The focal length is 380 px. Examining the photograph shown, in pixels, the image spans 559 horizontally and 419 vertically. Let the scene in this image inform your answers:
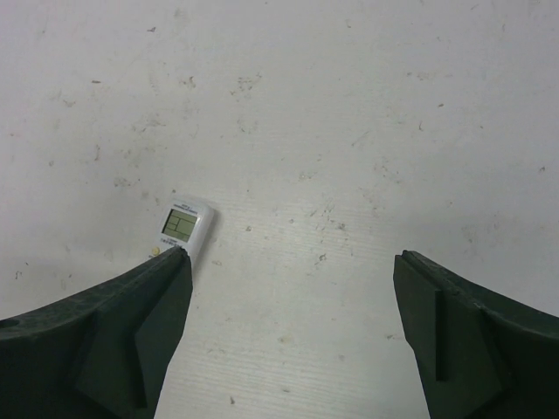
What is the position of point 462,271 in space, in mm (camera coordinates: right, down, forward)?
(157, 53, 315)

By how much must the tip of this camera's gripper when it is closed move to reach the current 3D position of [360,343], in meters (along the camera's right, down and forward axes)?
(0.065, 0.097, 0.173)

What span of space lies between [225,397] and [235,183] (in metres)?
0.20

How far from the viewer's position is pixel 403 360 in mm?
311

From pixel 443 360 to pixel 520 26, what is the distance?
1.271 feet

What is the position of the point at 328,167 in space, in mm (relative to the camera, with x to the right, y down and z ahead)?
(48, -41, 367)

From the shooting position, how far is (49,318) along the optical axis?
0.266 feet

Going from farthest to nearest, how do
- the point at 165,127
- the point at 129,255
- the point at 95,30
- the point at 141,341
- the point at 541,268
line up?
the point at 95,30
the point at 165,127
the point at 129,255
the point at 541,268
the point at 141,341

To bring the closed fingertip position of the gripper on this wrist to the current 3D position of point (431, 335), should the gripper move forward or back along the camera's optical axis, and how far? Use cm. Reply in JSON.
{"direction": "back", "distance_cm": 4.1}

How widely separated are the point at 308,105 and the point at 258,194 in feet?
0.35

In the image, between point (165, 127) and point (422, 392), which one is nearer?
point (422, 392)

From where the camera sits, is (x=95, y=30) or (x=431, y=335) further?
(x=95, y=30)

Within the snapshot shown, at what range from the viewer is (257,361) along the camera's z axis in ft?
1.12

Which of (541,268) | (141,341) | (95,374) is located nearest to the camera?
(95,374)

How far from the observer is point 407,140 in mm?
355

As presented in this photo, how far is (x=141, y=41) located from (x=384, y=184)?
1.116 feet

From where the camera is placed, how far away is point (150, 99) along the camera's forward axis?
44.0 cm

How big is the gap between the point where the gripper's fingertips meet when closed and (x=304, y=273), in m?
0.20

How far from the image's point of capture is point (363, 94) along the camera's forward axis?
377 mm

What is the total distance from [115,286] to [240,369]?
0.27m

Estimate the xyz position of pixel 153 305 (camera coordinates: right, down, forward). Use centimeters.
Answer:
(-3.7, 2.9, 11.4)

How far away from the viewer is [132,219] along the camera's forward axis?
16.07 inches

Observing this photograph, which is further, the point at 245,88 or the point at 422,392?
the point at 245,88

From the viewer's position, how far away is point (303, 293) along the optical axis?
345 millimetres

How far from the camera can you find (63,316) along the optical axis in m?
0.08

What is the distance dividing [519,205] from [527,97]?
0.10 metres

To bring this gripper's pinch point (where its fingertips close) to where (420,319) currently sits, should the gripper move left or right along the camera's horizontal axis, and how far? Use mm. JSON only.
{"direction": "right", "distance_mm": 39}
